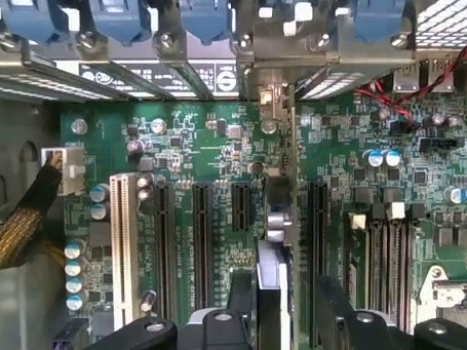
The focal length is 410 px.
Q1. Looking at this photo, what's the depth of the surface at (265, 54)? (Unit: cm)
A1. That's 10.6 centimetres.

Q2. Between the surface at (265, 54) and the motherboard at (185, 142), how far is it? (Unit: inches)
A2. The distance is about 4.6 inches.

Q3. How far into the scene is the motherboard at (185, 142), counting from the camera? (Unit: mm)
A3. About 217 millimetres.

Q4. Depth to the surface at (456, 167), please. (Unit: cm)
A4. 21.4 centimetres or so.

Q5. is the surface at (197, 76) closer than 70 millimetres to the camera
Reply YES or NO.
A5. NO

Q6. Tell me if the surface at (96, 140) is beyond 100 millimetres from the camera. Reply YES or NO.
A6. YES

